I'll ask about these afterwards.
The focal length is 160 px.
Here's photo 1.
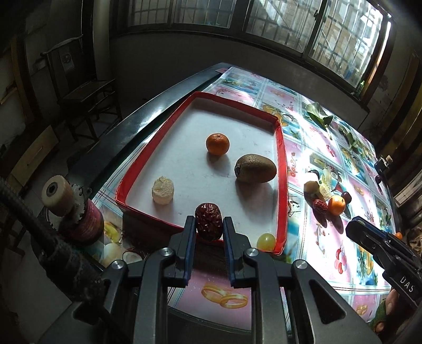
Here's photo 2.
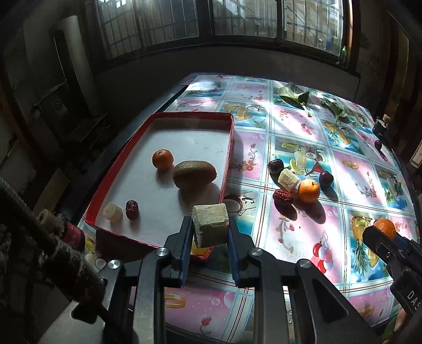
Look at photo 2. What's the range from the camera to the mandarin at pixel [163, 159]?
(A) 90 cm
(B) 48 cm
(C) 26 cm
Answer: (C)
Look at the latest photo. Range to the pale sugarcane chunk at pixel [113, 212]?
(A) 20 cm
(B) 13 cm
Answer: (A)
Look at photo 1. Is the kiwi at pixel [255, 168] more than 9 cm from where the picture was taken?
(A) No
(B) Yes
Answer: (B)
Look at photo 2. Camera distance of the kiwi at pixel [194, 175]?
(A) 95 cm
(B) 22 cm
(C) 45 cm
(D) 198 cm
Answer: (B)
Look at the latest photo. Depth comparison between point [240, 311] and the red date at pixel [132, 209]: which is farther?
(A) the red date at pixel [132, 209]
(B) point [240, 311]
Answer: (A)
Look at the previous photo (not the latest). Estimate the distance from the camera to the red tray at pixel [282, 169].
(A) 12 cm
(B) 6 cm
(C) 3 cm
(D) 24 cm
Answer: (D)
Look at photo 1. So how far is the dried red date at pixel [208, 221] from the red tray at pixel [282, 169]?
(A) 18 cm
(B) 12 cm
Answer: (A)
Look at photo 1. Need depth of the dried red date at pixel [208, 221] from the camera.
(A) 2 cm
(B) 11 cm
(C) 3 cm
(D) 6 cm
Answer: (B)
